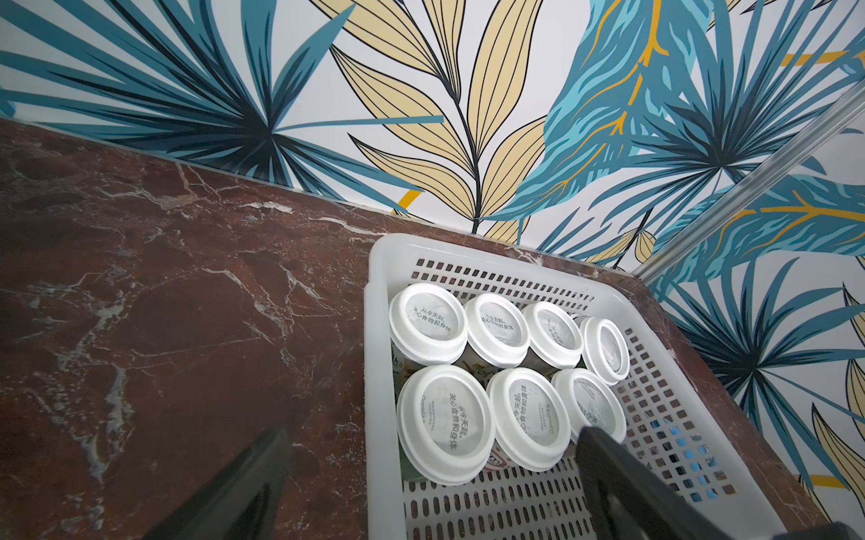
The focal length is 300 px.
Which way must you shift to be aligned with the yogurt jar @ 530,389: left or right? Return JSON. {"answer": "right"}
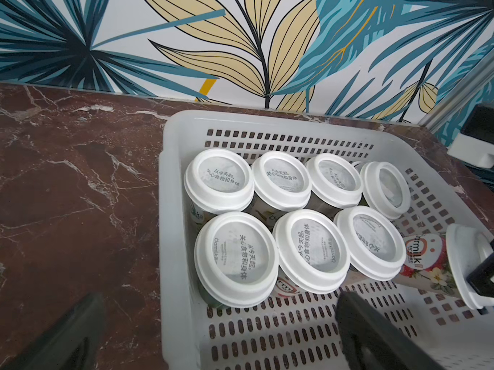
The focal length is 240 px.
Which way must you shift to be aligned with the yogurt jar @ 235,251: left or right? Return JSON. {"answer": "right"}
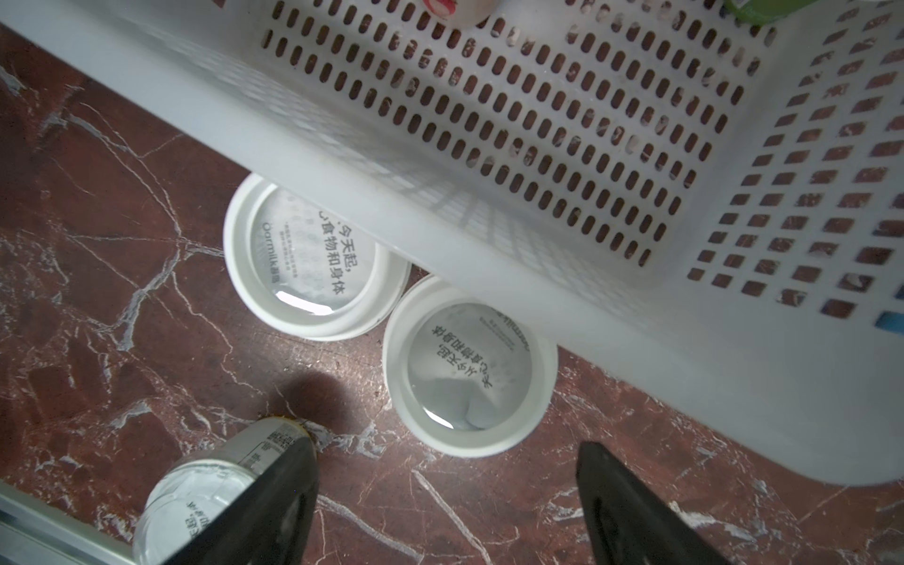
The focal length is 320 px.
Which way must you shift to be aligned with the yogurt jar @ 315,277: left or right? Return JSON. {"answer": "left"}
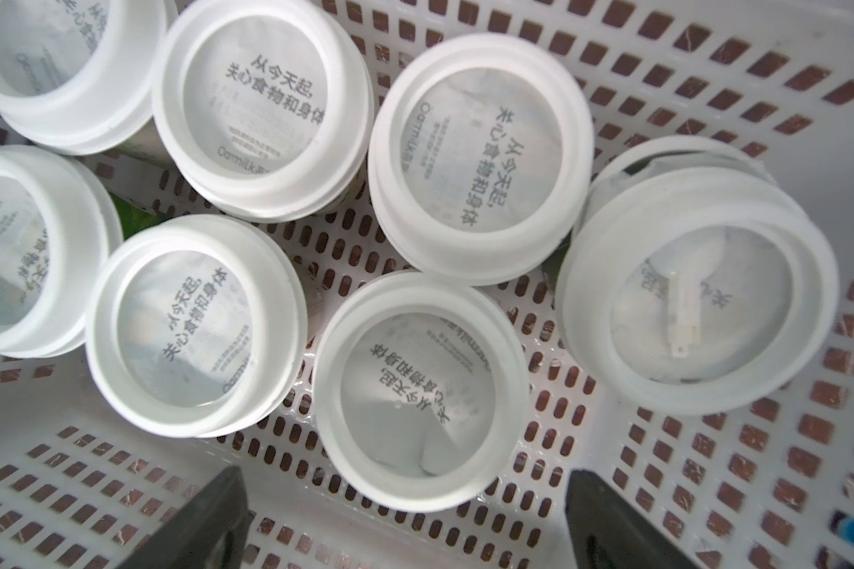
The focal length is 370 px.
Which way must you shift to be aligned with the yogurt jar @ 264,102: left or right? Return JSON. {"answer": "left"}
